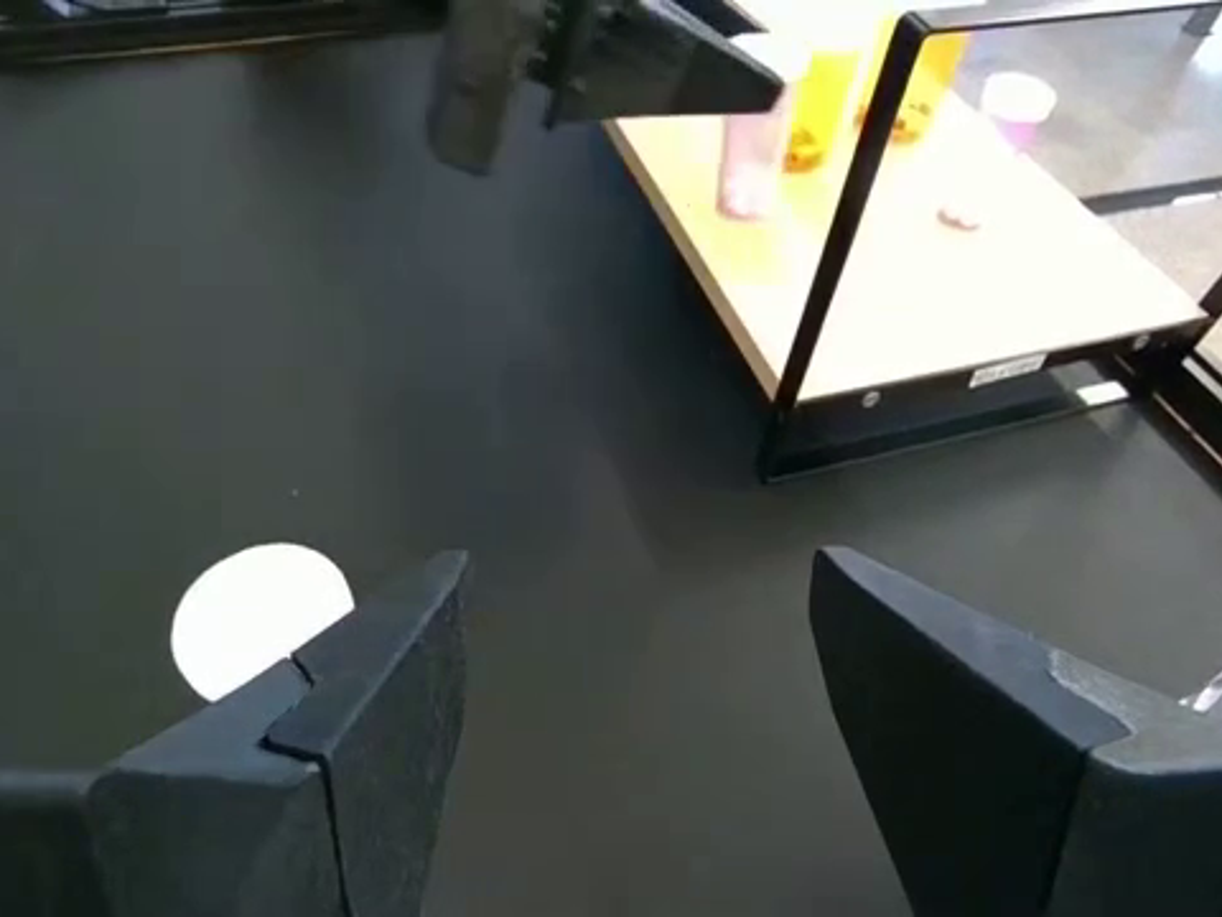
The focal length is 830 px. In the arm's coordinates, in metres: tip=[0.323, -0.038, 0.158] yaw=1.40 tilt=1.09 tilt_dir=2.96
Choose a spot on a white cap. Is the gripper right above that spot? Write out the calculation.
White cap: at (258, 615)
Spot straight below the gripper: (609, 908)
Offset right in the image ~ -0.120 m
Offset up in the image ~ 0.089 m
Image right, in the arm's axes = (cos(yaw), sin(yaw)) = (cos(1.40), sin(1.40)) = (0.170, 0.985)
Image up, in the arm's axes = (-sin(yaw), cos(yaw)) = (-0.985, 0.170)
Move = offset right * image right + offset up * image up = -0.120 * (0.170, 0.985) + 0.089 * (-0.985, 0.170) = (-0.108, -0.103) m
Goal = tip + move = (0.323, -0.038) + (-0.108, -0.103) = (0.215, -0.141) m
Length of the move = sqrt((-0.108)**2 + (-0.103)**2) = 0.149 m
Lined up (within 0.02 m)? 0.149 >= 0.02, so no
